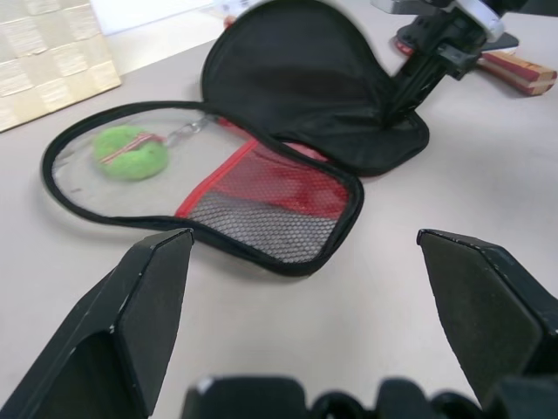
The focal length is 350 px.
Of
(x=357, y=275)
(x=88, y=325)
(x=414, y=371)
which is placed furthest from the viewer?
(x=357, y=275)

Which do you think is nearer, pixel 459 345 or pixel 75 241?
pixel 459 345

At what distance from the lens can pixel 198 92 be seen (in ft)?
1.357

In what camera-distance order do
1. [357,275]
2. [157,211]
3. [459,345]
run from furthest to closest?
[157,211] > [357,275] > [459,345]

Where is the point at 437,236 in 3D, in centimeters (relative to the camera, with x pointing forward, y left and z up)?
(9.5, -4.5, -0.6)

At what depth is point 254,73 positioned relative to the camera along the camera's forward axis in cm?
37.8

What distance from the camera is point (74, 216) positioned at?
0.872 ft

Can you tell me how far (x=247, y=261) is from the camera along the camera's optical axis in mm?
226

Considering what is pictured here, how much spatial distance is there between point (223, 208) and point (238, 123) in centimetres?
11.1

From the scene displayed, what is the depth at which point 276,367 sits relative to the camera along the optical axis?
0.177 m

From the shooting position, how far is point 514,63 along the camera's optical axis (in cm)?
37.8

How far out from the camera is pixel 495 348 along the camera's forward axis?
0.069m

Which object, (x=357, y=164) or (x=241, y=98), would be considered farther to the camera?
(x=241, y=98)

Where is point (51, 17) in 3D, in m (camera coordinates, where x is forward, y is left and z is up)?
(0.357, 0.235, 0.207)

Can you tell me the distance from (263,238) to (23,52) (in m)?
0.332

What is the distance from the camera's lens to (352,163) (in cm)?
28.3

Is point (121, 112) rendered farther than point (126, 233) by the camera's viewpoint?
Yes

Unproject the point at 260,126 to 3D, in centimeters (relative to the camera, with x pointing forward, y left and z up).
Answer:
(33.1, 1.5, 8.4)

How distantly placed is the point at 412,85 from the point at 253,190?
0.169 meters

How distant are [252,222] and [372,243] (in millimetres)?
85

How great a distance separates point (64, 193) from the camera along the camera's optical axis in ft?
0.939

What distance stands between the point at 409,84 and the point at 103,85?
14.12 inches

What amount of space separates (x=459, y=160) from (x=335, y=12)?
0.199 meters
